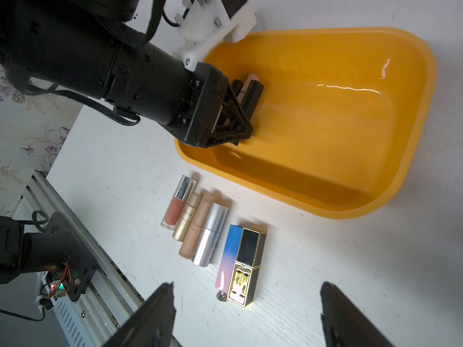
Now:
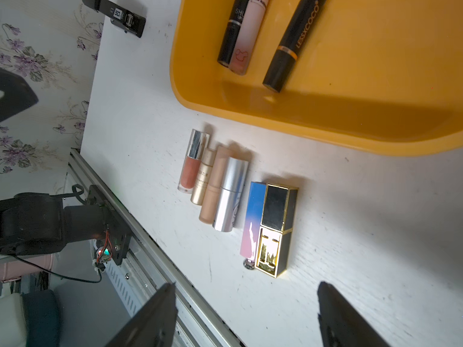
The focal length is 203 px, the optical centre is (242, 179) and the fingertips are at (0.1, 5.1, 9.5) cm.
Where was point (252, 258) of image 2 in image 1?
[225, 290]
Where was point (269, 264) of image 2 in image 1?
[240, 296]
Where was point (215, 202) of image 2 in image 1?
[196, 239]
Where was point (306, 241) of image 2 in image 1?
[270, 276]
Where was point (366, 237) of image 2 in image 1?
[313, 274]
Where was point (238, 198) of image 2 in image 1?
[217, 237]
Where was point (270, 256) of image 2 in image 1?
[241, 288]
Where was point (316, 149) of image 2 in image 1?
[280, 204]
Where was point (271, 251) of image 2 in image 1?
[242, 284]
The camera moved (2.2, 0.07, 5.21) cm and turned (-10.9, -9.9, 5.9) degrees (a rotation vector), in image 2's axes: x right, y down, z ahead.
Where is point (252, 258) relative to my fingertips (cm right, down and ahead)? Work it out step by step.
Same point in image 1: (225, 290)
Lens distortion: small, but non-square pixels can throw off triangulation
Estimated depth ≈ 18.9 cm
Right of the camera ≈ 0.9 cm
Down from the camera ≈ 6.9 cm
Offset = (right, down, depth) − fingertips = (0.9, 6.9, 18.9) − (0.1, 5.1, 9.5) = (0.8, 1.8, 9.4) cm
Would the fingertips close on that exact spot? no
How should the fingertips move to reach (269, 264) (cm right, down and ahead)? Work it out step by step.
Same point in image 1: (240, 296)
Lens distortion: small, but non-square pixels can throw off triangulation
Estimated depth ≈ 17.8 cm
Right of the camera ≈ 2.4 cm
Down from the camera ≈ 7.0 cm
Offset = (right, down, depth) − fingertips = (2.4, 7.0, 17.8) − (0.1, 5.1, 9.5) = (2.3, 1.9, 8.3) cm
Would the fingertips close on that exact spot? no
